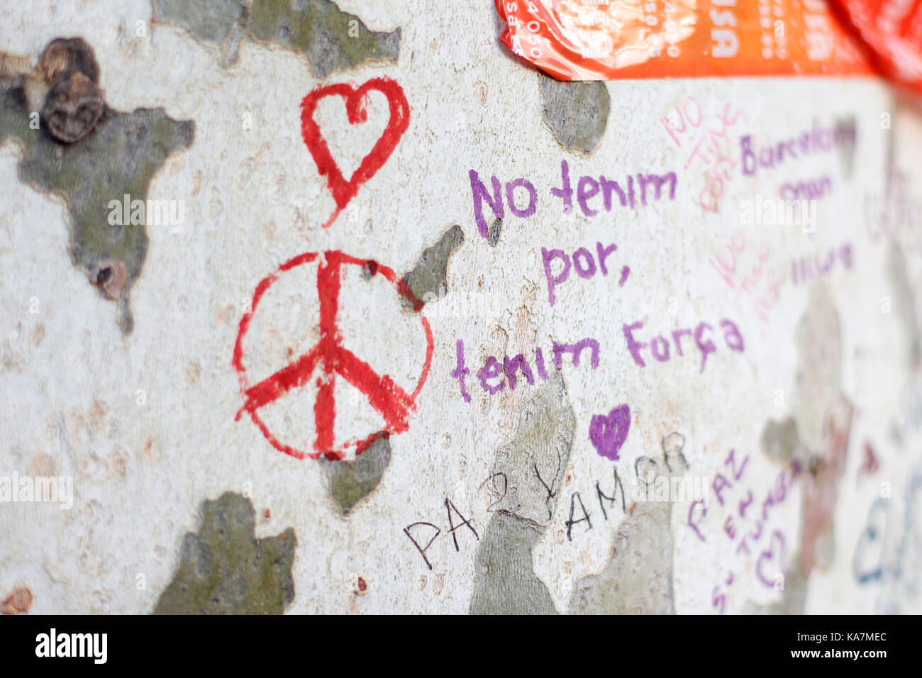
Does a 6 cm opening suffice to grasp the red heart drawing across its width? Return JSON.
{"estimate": true}
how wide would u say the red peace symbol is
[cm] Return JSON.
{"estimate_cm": 6.0}
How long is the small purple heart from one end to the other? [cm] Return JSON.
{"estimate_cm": 1.8}
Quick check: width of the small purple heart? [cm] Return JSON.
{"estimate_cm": 1.3}
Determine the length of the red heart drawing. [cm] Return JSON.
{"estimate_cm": 4.7}
